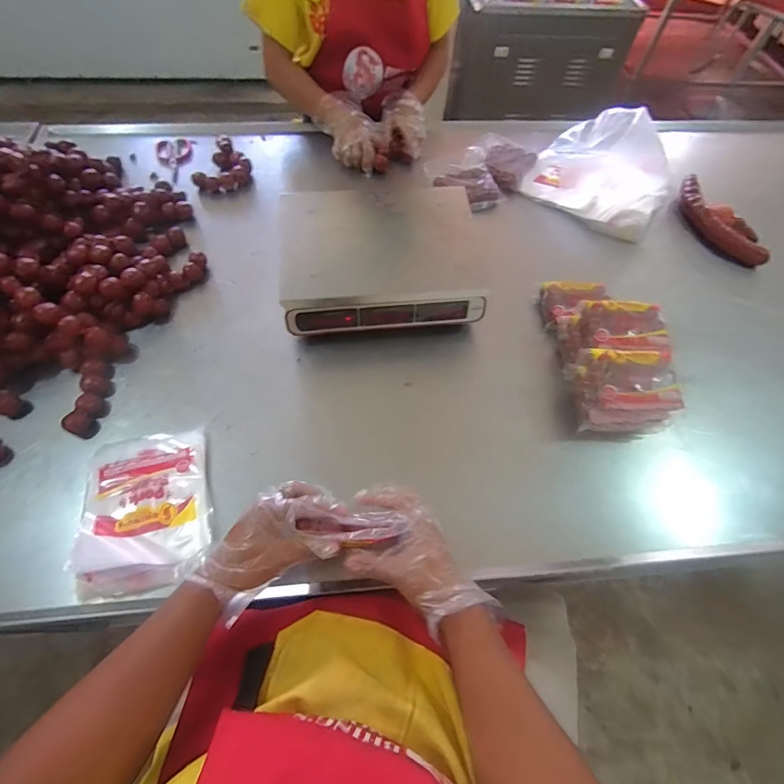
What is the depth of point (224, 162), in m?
0.951
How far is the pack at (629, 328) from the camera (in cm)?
69.4
